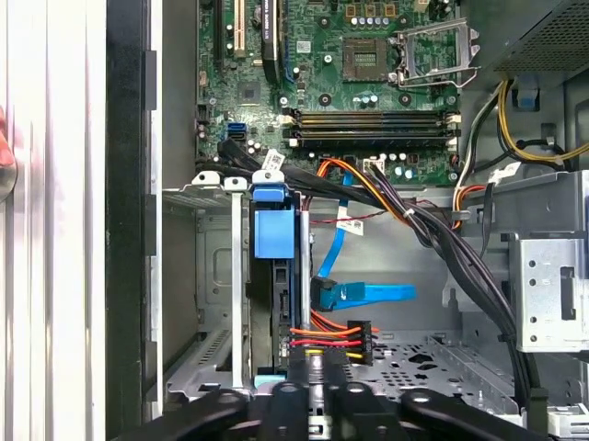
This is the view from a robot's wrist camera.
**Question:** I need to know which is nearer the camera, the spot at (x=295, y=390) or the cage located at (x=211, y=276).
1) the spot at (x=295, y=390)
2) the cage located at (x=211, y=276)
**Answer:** 1) the spot at (x=295, y=390)

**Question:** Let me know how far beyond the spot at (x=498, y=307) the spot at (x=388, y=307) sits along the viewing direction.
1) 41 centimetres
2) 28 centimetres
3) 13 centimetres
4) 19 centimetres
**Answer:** 3) 13 centimetres

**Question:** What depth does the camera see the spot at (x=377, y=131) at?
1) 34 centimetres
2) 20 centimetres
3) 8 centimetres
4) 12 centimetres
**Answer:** 1) 34 centimetres

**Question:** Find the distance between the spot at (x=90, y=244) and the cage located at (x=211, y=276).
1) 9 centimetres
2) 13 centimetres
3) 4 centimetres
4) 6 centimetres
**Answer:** 2) 13 centimetres

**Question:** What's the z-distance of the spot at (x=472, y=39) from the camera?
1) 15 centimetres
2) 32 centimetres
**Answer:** 2) 32 centimetres

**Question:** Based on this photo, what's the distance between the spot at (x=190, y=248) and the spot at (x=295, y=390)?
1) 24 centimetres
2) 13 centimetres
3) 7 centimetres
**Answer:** 1) 24 centimetres

